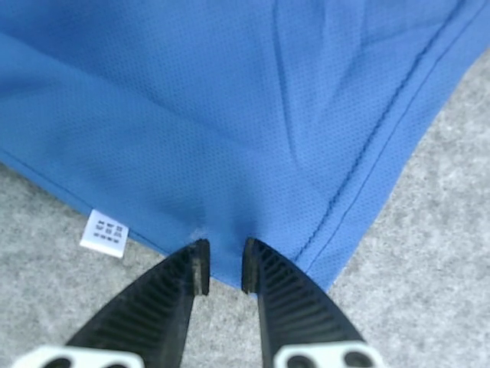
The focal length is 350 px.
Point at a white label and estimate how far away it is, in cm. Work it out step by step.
Position in the image: (104, 232)
Edge pixels: (86, 227), (125, 241)
Apparent span = sqrt((125 - 86)^2 + (241 - 227)^2) = 41 px
Real span ≈ 1.7 cm
Distance from the camera = focal length * real span / apparent span = 350 * 1.7 / 41 = 14.5 cm
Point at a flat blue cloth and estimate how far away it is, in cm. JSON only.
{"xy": [230, 115], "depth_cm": 14.3}
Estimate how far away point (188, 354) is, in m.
0.16
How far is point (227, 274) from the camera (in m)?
0.15
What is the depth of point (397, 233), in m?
0.15
